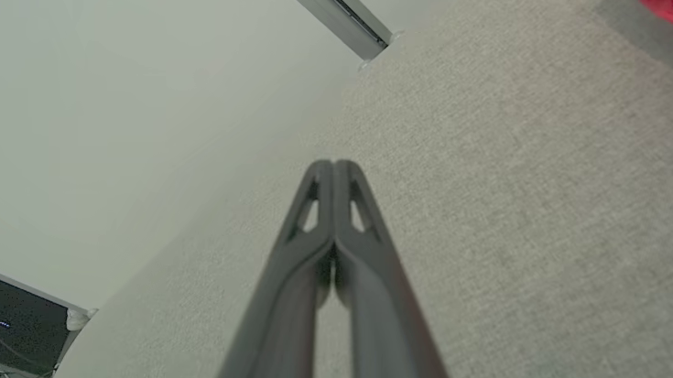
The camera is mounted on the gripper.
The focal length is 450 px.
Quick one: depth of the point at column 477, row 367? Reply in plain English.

Looks like 17.9 cm.

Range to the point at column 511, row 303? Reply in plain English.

About 18.0 cm from the camera.

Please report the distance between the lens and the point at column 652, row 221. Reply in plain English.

I'd say 15.6 cm.

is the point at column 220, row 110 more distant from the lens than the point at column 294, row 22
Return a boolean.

true

